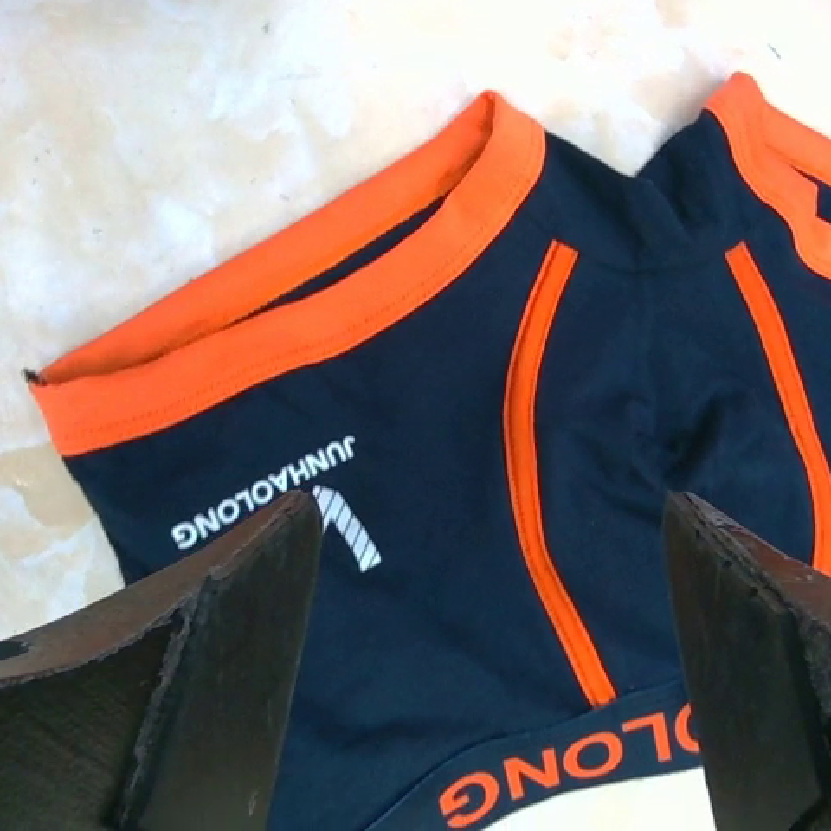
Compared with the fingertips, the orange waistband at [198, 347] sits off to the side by 83 millimeters to the left.
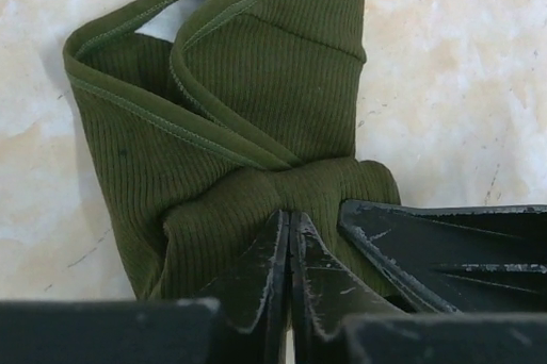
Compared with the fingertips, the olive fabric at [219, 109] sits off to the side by 23 millimeters to the left.
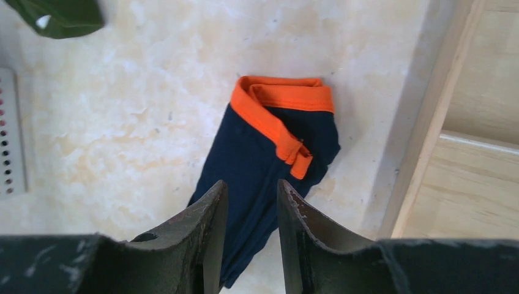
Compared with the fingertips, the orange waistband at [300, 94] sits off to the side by 37 millimeters to the right.
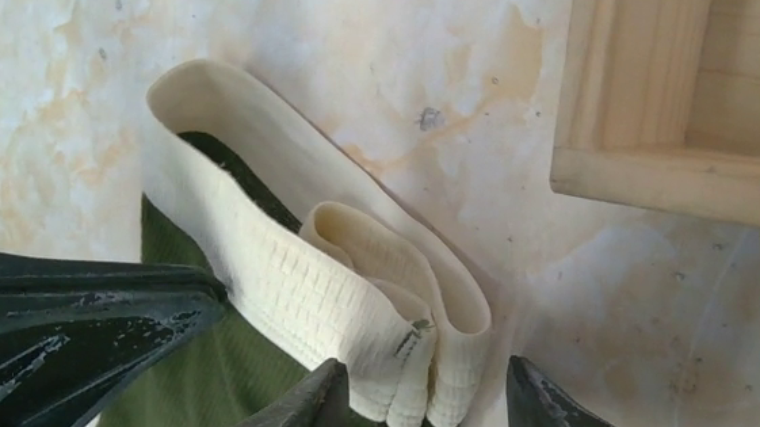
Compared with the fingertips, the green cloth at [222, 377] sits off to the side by 69 millimeters to the left.
